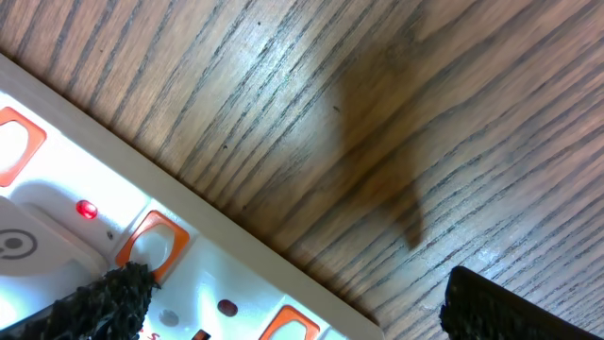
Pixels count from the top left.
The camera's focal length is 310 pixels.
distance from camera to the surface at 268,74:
10.0 centimetres.
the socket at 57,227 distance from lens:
9.0 centimetres.
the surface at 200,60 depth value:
10.1 centimetres.
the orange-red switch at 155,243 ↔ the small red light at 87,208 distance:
2.3 centimetres.
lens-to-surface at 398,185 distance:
10.6 centimetres.
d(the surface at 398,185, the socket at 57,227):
10.8 centimetres.
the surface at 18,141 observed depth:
9.3 centimetres.
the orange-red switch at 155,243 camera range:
9.8 centimetres.
